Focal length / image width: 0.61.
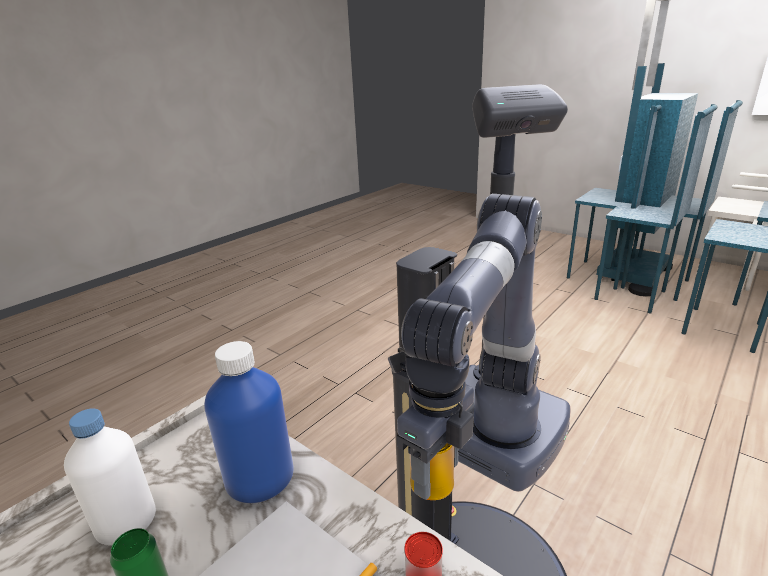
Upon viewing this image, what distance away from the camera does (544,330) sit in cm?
318.0

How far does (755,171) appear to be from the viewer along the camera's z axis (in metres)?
3.673

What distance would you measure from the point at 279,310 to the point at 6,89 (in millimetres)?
2544

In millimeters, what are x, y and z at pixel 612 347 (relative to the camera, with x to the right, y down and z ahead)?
(1412, 368, 2967)

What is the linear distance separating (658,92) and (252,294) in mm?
3440

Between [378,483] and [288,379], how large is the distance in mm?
946

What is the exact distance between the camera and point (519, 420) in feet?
3.401

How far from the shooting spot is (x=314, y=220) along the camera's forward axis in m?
5.570

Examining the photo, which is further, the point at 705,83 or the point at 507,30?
the point at 507,30

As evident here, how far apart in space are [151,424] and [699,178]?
4.351 m

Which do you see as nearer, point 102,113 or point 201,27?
point 102,113

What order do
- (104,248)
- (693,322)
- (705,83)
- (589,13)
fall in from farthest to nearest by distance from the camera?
(104,248) → (589,13) → (705,83) → (693,322)

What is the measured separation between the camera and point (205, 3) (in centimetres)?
443.5

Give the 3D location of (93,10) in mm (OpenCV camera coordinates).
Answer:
(-2288, -2186, 3782)

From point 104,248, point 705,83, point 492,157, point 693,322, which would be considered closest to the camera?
point 693,322

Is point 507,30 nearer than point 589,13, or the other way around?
point 589,13

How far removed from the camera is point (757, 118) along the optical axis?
3.554m

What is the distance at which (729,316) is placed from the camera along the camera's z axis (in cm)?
324.2

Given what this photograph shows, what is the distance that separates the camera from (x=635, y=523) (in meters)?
1.869

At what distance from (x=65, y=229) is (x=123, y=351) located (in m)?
1.558

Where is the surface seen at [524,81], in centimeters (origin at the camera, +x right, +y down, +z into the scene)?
(132.6, -194.8, 453.0)

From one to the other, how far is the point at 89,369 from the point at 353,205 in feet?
12.267

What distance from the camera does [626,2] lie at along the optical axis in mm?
3808
